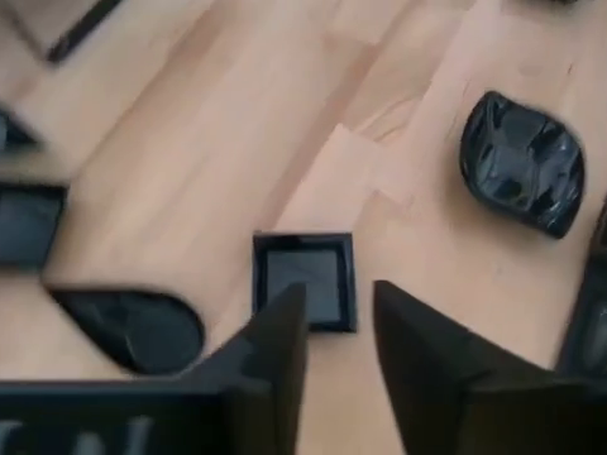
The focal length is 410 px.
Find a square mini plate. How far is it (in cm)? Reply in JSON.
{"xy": [297, 258], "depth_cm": 25.8}
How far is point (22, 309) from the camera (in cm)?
24.9
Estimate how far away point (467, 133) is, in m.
0.281
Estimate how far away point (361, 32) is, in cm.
33.0
